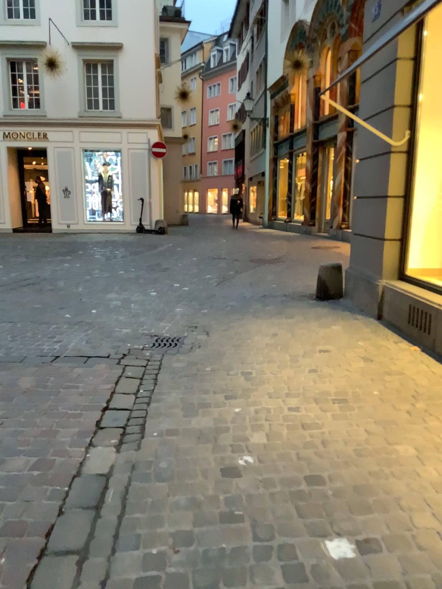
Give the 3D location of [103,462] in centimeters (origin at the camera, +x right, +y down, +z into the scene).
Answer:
(-56, 84, 233)

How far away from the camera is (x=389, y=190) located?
4641mm

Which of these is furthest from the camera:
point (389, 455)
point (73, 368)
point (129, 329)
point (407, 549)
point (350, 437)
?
point (129, 329)

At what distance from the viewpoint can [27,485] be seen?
2.12 m

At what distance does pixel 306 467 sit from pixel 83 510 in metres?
0.99

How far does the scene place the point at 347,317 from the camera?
4820 millimetres

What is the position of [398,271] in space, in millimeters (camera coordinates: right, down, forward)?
(1718, -159, 4668)

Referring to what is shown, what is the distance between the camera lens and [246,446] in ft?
8.05

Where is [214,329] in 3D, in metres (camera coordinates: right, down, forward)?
(-0.06, 0.39, 4.57)

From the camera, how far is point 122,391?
10.4 ft

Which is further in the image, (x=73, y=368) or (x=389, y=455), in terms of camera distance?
(x=73, y=368)

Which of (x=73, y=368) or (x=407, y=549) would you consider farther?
(x=73, y=368)

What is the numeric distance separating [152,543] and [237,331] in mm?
2783

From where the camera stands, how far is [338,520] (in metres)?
1.87

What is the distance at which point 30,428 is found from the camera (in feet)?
8.65

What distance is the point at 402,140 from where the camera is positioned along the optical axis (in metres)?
4.48

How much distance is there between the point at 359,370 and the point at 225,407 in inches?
42.4

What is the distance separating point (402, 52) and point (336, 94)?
113 cm

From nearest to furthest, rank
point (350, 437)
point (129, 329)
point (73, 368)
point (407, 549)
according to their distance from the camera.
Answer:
point (407, 549)
point (350, 437)
point (73, 368)
point (129, 329)

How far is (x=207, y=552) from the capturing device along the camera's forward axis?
1.72m

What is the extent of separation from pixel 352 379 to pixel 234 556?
1.80m

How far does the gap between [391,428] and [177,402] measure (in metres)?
1.26

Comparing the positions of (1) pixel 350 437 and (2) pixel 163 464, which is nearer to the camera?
(2) pixel 163 464
